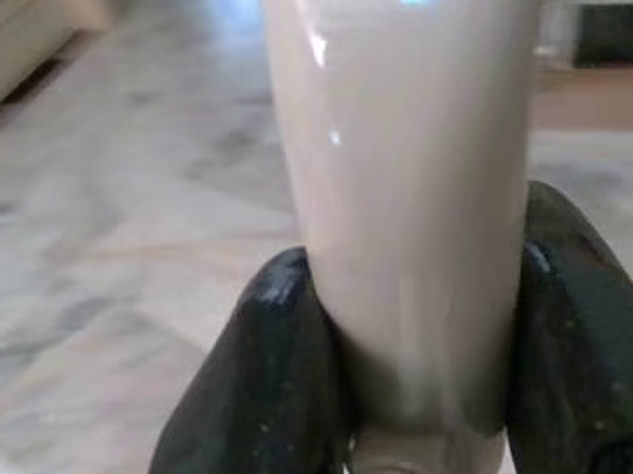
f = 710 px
(1) Point (539, 330) — depth in centimeters? Spell it out.
Solution: seven centimetres
(2) Find the distance between point (523, 287) and the camera. I need it in centimeters. Spell it out.
Solution: seven centimetres
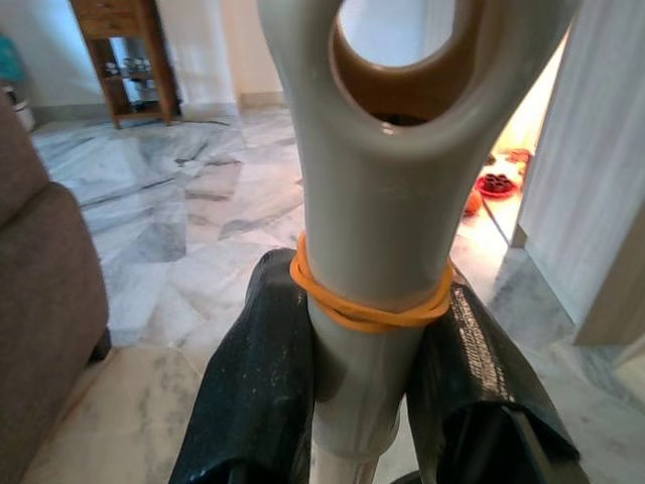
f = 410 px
(3) Point (308, 332) — depth in centimeters? Spell it out.
Solution: seven centimetres
(4) Find the distance between point (77, 392) and the camera. I need it in centimeters. Spell it out.
Solution: ninety-five centimetres
